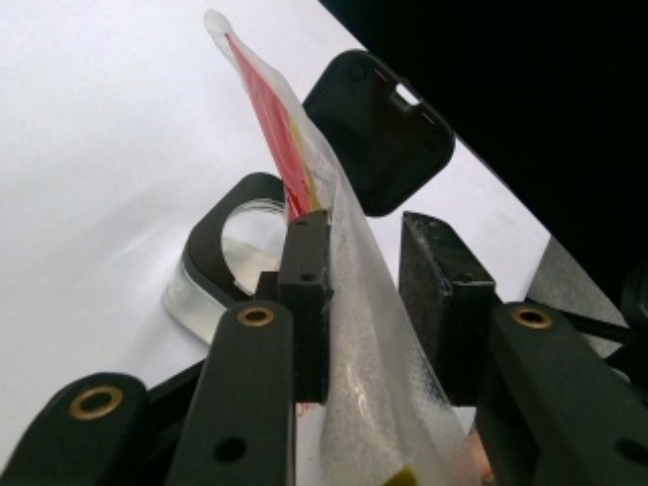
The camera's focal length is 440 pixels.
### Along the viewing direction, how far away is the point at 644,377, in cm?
38.7

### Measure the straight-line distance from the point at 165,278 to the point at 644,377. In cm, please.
41.1

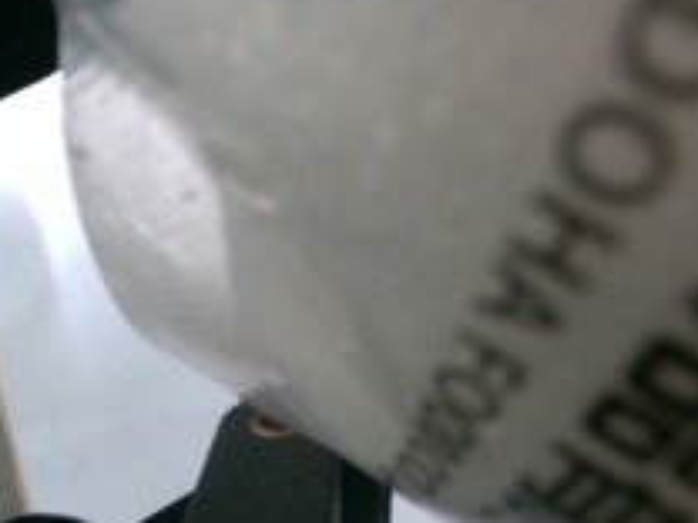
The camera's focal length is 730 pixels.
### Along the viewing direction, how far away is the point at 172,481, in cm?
23.6

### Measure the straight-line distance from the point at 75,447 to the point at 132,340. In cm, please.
4.3

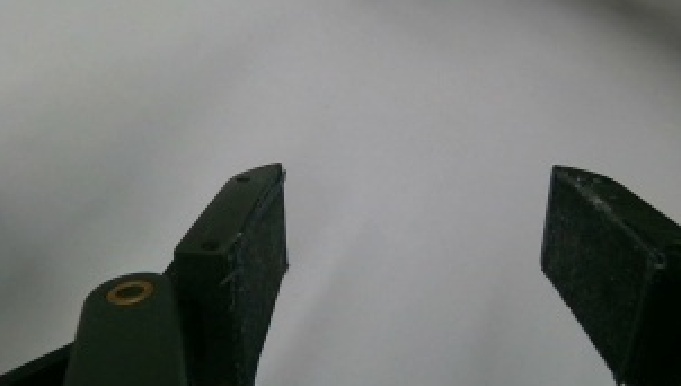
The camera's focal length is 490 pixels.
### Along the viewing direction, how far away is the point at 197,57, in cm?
21.5

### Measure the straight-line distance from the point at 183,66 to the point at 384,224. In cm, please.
10.8

